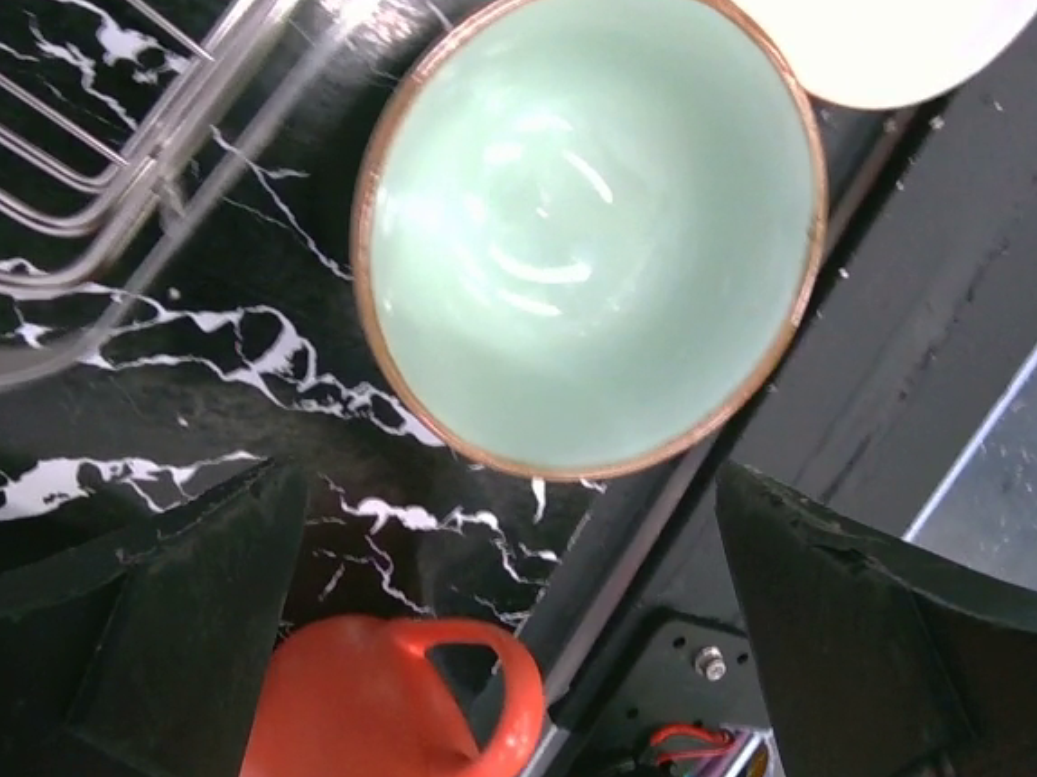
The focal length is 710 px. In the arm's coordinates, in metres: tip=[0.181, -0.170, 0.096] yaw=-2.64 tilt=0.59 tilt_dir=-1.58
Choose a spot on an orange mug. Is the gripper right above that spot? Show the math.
Orange mug: pixel (358, 730)
Where the gripper would land: (477, 421)
Offset right in the picture ≈ -0.036 m
Offset up in the picture ≈ -0.091 m
Picture right, in the arm's axes = (cos(yaw), sin(yaw)) = (cos(-2.64), sin(-2.64)) = (-0.877, -0.481)
Picture up, in the arm's axes = (-sin(yaw), cos(yaw)) = (0.481, -0.877)
Move = offset right × picture right + offset up × picture up = -0.036 × (-0.877, -0.481) + (-0.091) × (0.481, -0.877) = (-0.012, 0.097) m
Goal = tip + move = (0.181, -0.170) + (-0.012, 0.097) = (0.169, -0.073) m
Distance to move = √((-0.012)² + 0.097²) = 0.098 m
Lined up (within 0.02 m)? 0.098 ≥ 0.02, so no
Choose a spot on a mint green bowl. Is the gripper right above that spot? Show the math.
Mint green bowl: pixel (589, 219)
Where the gripper would land: (477, 421)
Offset right in the picture ≈ 0.042 m
Offset up in the picture ≈ 0.044 m
Picture right, in the arm's axes = (cos(yaw), sin(yaw)) = (cos(-2.64), sin(-2.64)) = (-0.877, -0.481)
Picture up, in the arm's axes = (-sin(yaw), cos(yaw)) = (0.481, -0.877)
Move = offset right × picture right + offset up × picture up = 0.042 × (-0.877, -0.481) + 0.044 × (0.481, -0.877) = (-0.016, -0.059) m
Goal = tip + move = (0.181, -0.170) + (-0.016, -0.059) = (0.165, -0.229) m
Distance to move = √((-0.016)² + (-0.059)²) = 0.061 m
Lined up (within 0.02 m)? 0.061 ≥ 0.02, so no
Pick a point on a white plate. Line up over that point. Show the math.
White plate: pixel (878, 26)
Where the gripper would land: (477, 421)
Offset right in the picture ≈ 0.108 m
Offset up in the picture ≈ 0.095 m
Picture right, in the arm's axes = (cos(yaw), sin(yaw)) = (cos(-2.64), sin(-2.64)) = (-0.877, -0.481)
Picture up, in the arm's axes = (-sin(yaw), cos(yaw)) = (0.481, -0.877)
Move = offset right × picture right + offset up × picture up = 0.108 × (-0.877, -0.481) + 0.095 × (0.481, -0.877) = (-0.049, -0.135) m
Goal = tip + move = (0.181, -0.170) + (-0.049, -0.135) = (0.132, -0.305) m
Distance to move = √((-0.049)² + (-0.135)²) = 0.144 m
Lined up before the move (within 0.02 m)? 0.144 ≥ 0.02, so no
